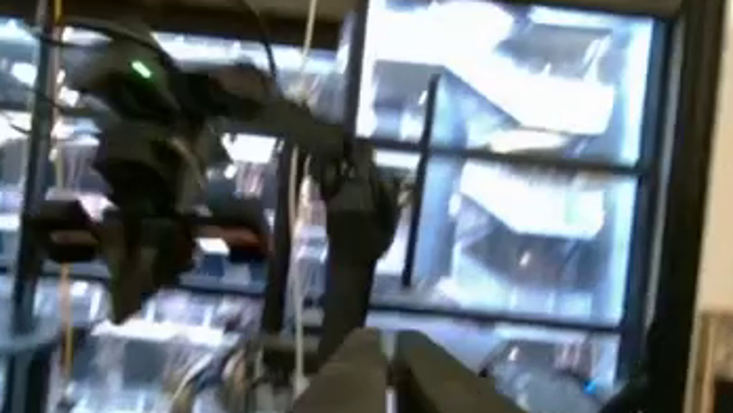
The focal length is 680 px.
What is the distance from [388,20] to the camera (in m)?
2.880

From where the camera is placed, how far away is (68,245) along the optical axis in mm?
495

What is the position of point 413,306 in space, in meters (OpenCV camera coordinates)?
(0.192, 0.422, 2.870)

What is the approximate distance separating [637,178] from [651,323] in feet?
7.658

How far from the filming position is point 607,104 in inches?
116.28

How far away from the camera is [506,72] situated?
2.925 m

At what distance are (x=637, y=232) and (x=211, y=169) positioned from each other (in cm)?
275.1

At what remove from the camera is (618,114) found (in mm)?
2955

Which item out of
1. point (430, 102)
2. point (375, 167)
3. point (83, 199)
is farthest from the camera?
point (430, 102)

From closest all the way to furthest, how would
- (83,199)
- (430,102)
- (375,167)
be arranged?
1. (83,199)
2. (375,167)
3. (430,102)

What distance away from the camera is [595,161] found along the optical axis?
116.01 inches

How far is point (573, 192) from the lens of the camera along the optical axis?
2.935 meters

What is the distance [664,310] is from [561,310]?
2.212 meters

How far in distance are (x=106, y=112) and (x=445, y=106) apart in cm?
248.8

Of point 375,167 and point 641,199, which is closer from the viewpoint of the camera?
point 375,167

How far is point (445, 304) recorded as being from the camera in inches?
113.49

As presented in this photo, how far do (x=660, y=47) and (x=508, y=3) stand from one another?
2.213 feet

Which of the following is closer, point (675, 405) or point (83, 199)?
point (83, 199)

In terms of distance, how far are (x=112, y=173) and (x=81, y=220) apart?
4.4 cm

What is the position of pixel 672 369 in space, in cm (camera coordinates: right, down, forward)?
(34.5, 18.6, 78.7)

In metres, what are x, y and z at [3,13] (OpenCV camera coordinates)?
(-1.561, -0.827, 2.839)

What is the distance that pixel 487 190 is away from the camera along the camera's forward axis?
2.906m
